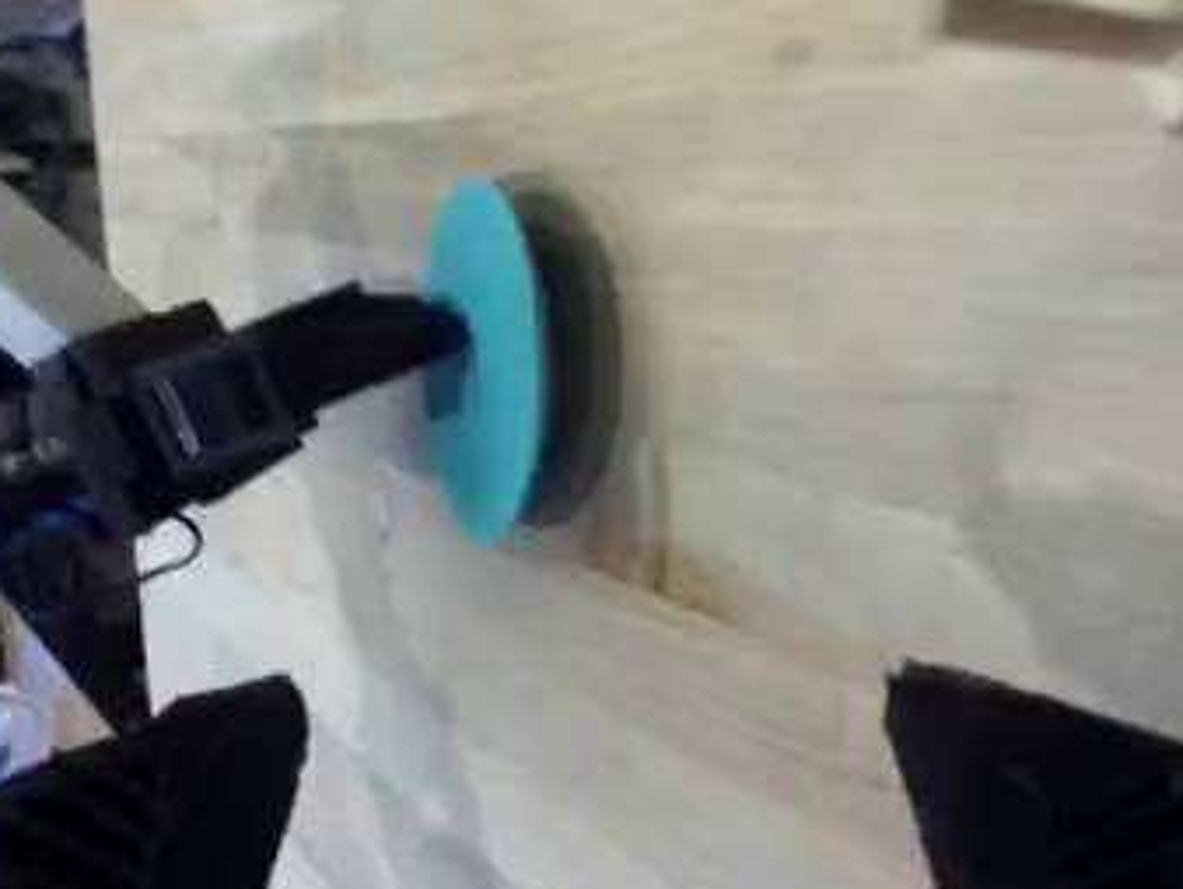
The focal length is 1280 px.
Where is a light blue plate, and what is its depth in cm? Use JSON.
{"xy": [488, 386], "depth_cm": 41.9}
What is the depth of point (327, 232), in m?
0.530
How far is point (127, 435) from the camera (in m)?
0.417
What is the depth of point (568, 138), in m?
0.378
